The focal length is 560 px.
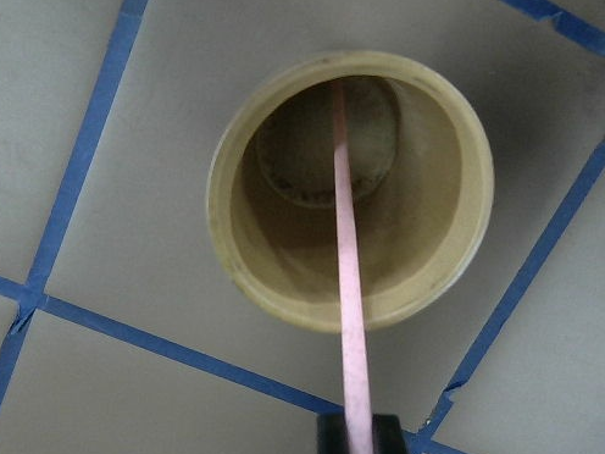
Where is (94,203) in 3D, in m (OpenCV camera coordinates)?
(-0.105, -0.012, 0.288)

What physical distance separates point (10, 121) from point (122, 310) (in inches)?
4.29

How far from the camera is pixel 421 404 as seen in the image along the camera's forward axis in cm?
32.7

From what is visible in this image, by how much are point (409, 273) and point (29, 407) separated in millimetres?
250

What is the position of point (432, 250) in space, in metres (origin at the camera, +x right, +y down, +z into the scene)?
(0.042, 0.008, 0.181)

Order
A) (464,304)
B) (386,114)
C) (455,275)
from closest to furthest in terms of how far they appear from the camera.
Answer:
(455,275), (386,114), (464,304)

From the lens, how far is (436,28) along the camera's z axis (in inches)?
10.44

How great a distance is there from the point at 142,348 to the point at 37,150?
11.6cm

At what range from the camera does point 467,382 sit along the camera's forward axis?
1.061ft

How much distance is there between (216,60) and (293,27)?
0.04 m

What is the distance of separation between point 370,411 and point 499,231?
17.3cm

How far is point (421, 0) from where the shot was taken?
0.26 metres

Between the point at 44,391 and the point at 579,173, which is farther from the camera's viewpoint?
the point at 44,391

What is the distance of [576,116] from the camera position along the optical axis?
27.8cm

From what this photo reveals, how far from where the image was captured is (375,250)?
218 mm

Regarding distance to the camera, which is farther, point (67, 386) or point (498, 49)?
point (67, 386)

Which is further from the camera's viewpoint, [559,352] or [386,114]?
[559,352]

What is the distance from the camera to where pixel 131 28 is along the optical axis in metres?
0.26

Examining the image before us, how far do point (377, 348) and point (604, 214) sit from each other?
0.464 ft

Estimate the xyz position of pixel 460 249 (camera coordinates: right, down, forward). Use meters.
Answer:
(0.048, 0.007, 0.170)

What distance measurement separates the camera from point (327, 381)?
321 mm

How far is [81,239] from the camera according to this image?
29.3cm

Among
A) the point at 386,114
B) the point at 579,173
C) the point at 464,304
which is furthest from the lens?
the point at 464,304
